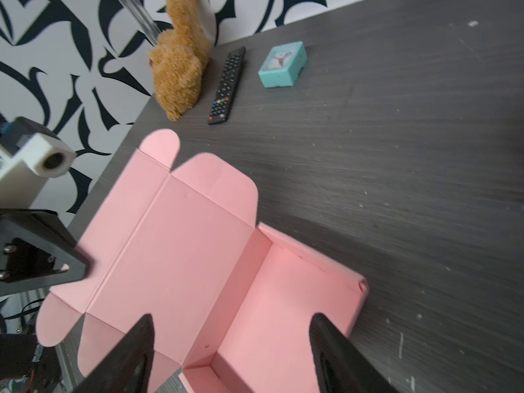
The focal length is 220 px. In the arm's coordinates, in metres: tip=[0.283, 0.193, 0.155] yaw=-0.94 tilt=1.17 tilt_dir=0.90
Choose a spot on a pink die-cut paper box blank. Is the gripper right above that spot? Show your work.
Pink die-cut paper box blank: at (231, 285)
Spot straight below the gripper: (318, 344)
Gap right in the picture ≈ -0.064 m
Gap up in the picture ≈ 0.048 m
Picture right, in the arm's axes = (cos(yaw), sin(yaw)) = (cos(-0.94), sin(-0.94)) = (0.590, -0.808)
Picture up, in the arm's axes = (-sin(yaw), cos(yaw)) = (0.808, 0.590)
Move = gap right × picture right + gap up × picture up = -0.064 × (0.590, -0.808) + 0.048 × (0.808, 0.590) = (0.001, 0.080) m
Target = tip + move = (0.283, 0.193) + (0.001, 0.080) = (0.284, 0.273) m
Distance to move = √(0.001² + 0.080²) = 0.080 m
Lined up (within 0.02 m)? 0.080 ≥ 0.02, so no
